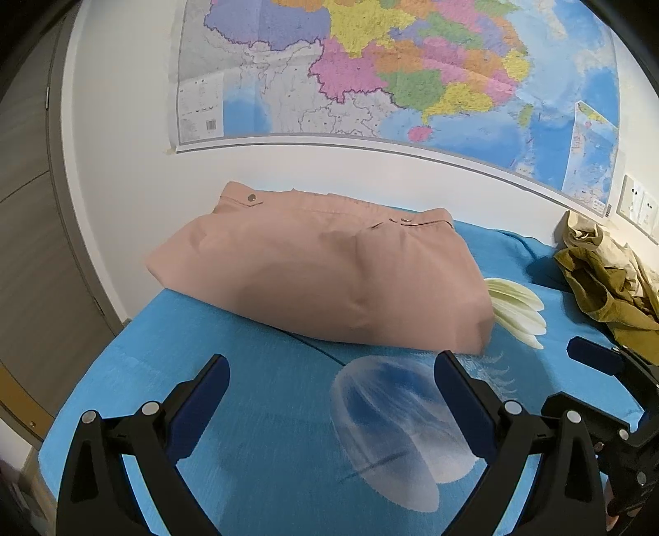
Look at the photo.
Input: Tell me if the spot at column 223, row 205 is farther away than the spot at column 461, row 255.
(1) Yes
(2) No
Output: (1)
Input: Tell me if the spot at column 179, row 320 is farther away than the spot at column 468, row 227.
(1) No
(2) Yes
Output: (1)
Input: Tell me if the spot at column 467, row 123 is farther away than the spot at column 455, row 192.
(1) Yes
(2) No
Output: (2)
Input: Let me know whether the spot at column 184, row 110 is farther from the camera than 0.2 m.
(1) Yes
(2) No
Output: (1)
